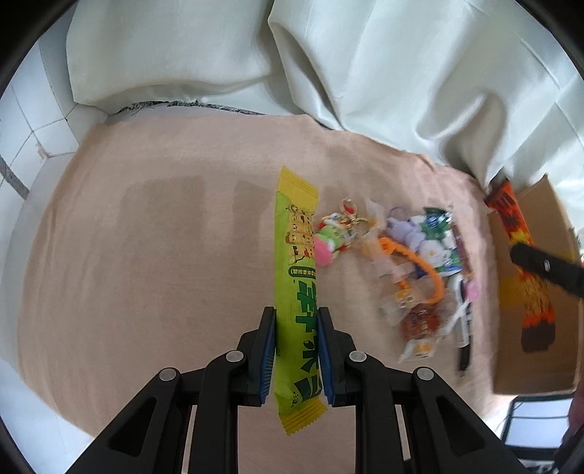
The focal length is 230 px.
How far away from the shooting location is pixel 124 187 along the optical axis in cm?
18.5

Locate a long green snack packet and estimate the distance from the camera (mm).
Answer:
(295, 236), 125 mm

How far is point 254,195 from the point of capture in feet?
0.688

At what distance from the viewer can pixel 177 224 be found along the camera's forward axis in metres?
0.185

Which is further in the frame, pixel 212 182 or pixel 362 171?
pixel 362 171

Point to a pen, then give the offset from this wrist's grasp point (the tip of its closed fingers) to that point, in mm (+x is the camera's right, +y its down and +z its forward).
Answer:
(463, 339), offset (201, 68, 65)

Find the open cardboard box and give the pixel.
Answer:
(540, 365)

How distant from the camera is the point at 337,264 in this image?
0.201 m

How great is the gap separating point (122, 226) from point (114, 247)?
2.3 cm

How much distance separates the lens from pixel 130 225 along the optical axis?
0.174 m

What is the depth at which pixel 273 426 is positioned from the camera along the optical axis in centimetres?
14.0

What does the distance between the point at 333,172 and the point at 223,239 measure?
5.57 inches

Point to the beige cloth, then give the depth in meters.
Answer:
(164, 255), 0.173 meters

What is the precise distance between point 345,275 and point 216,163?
174 mm

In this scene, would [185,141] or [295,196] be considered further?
[185,141]

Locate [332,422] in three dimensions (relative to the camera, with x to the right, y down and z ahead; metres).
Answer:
(0.032, 0.144, 0.149)

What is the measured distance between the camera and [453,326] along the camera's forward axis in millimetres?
200

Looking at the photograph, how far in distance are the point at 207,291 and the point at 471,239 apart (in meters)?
0.340

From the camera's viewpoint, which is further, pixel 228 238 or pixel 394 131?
pixel 394 131

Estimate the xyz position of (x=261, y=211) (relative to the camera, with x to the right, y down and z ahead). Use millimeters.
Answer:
(-30, -39, 206)

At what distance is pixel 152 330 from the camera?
0.148 meters
